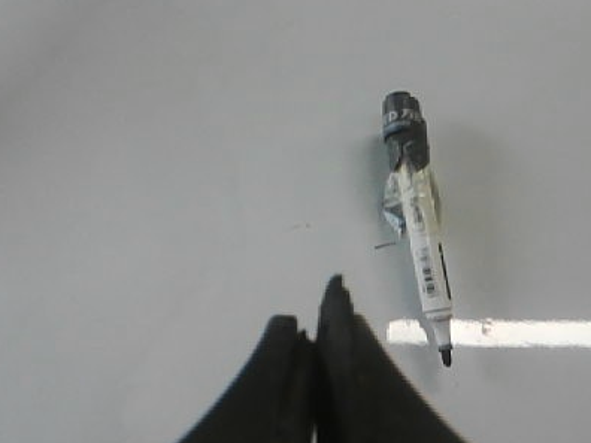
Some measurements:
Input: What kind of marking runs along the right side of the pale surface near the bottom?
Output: a straight white stripe
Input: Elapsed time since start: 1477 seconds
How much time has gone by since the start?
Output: 1477 seconds
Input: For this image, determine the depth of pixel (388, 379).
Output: About 3.9 inches.
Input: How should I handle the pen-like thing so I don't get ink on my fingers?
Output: hold the barrel, avoid the tip
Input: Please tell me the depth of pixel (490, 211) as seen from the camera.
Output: About 15.1 inches.
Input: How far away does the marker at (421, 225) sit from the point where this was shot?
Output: About 14.1 inches.
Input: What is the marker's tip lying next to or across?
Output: The marker's tip end lies across the white stripe, near the stripe's left end.
